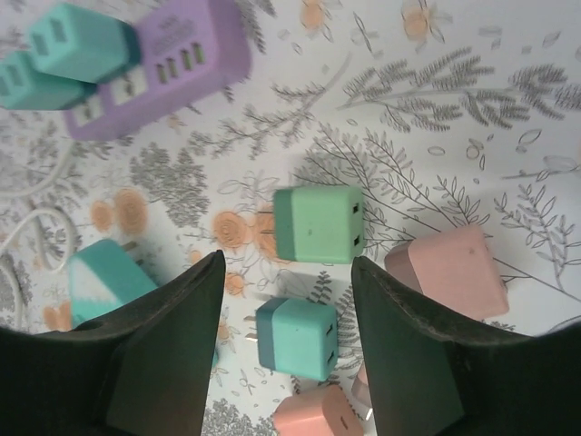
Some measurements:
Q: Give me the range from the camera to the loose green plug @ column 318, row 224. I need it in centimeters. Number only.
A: 18.9
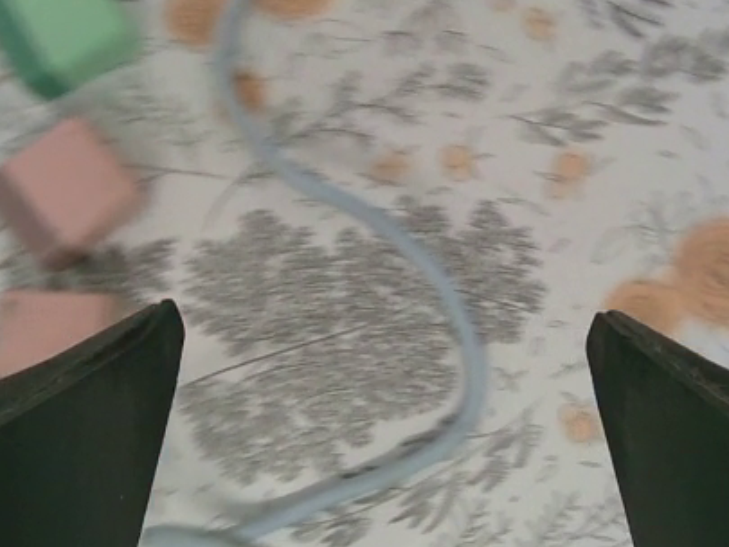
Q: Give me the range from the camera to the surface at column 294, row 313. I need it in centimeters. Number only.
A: 28.6
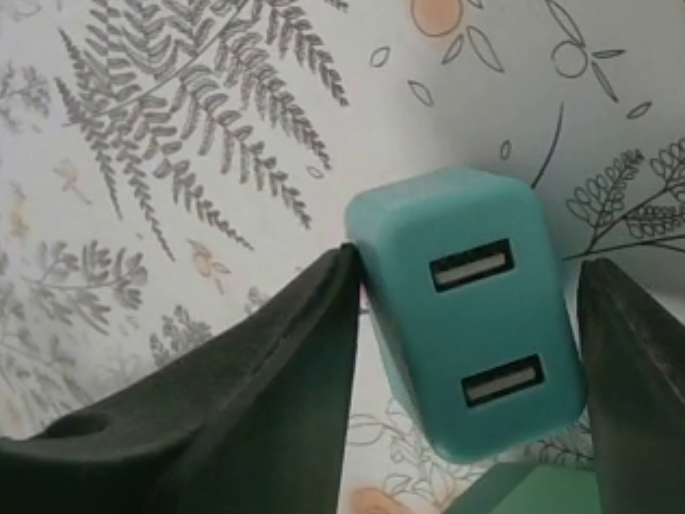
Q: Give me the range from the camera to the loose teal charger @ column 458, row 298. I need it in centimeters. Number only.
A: 13.4
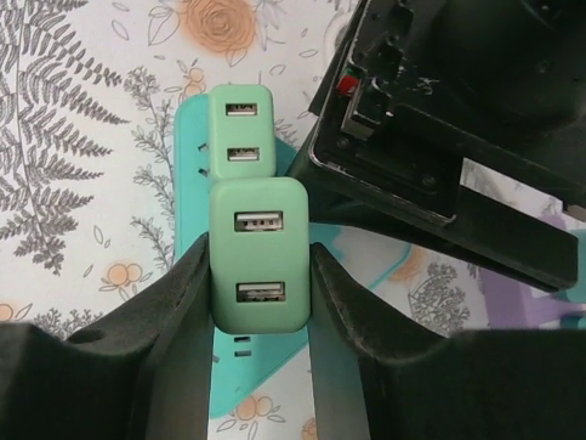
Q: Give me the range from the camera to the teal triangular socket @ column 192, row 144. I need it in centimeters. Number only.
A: 22.3
